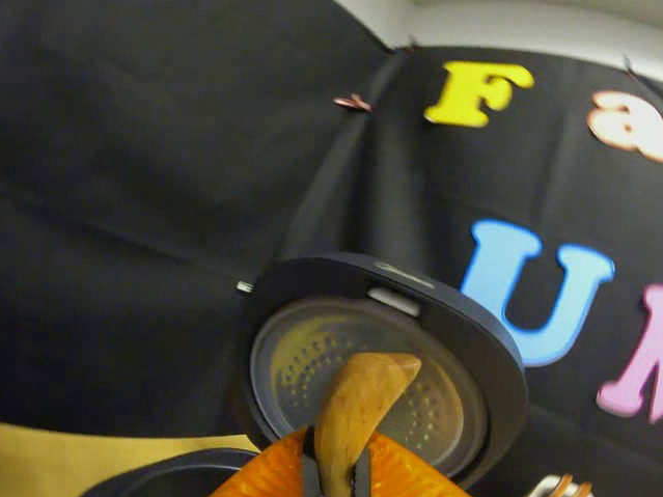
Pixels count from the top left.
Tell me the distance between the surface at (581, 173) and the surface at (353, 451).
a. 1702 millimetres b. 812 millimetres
b.
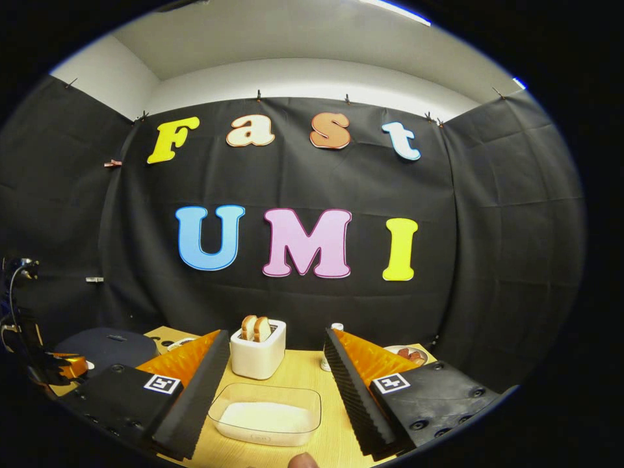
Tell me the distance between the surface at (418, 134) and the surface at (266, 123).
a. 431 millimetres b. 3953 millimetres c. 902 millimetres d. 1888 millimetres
c.
